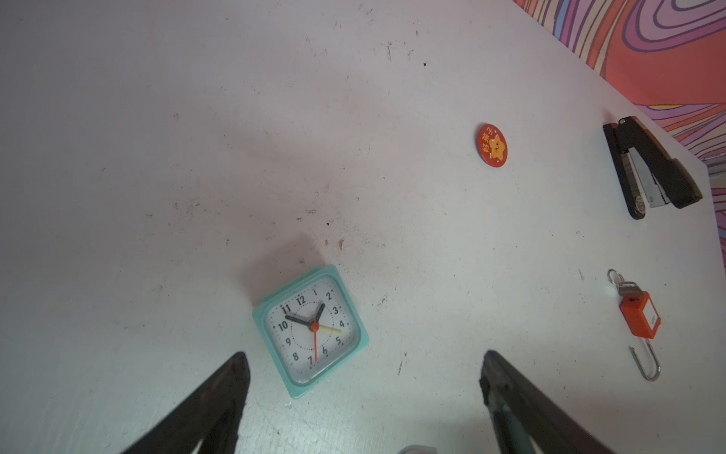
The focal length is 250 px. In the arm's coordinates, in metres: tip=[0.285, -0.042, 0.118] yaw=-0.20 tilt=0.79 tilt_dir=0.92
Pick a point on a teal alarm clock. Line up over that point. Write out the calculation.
Teal alarm clock: at (312, 330)
Spot straight below the gripper: (313, 333)
Offset right in the picture ≈ 0.000 m
Offset up in the picture ≈ 0.002 m
Picture right, in the arm's axes = (cos(yaw), sin(yaw)) = (cos(-0.20), sin(-0.20)) = (0.980, -0.199)
Picture up, in the arm's axes = (-sin(yaw), cos(yaw)) = (0.199, 0.980)
Move = offset right * picture right + offset up * picture up = 0.000 * (0.980, -0.199) + 0.002 * (0.199, 0.980) = (0.000, 0.002) m
New position = tip + move = (0.285, -0.042) + (0.000, 0.002) = (0.285, -0.040) m
Distance to move = sqrt(0.000^2 + 0.002^2) = 0.002 m
Lined up before the move (within 0.02 m)? 0.002 < 0.02, so yes
